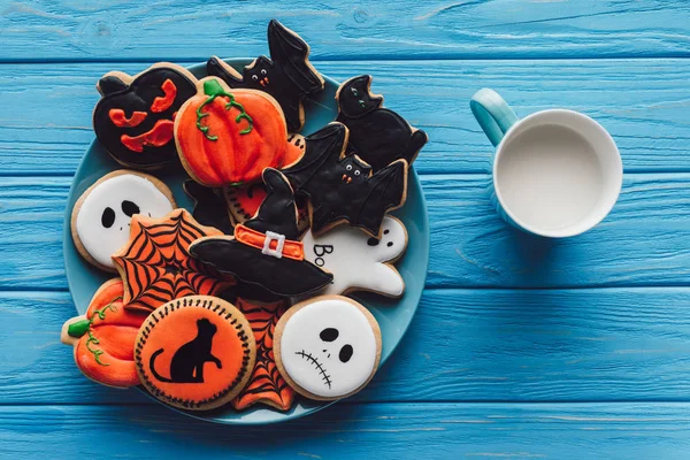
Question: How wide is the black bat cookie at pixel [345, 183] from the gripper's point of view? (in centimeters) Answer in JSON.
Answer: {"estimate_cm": 7.1}

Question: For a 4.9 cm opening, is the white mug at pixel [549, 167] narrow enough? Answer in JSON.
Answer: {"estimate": false}

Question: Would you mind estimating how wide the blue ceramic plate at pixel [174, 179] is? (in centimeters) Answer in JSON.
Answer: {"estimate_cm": 25.2}

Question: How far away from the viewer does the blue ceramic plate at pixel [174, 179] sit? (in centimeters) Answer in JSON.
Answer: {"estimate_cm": 70.8}

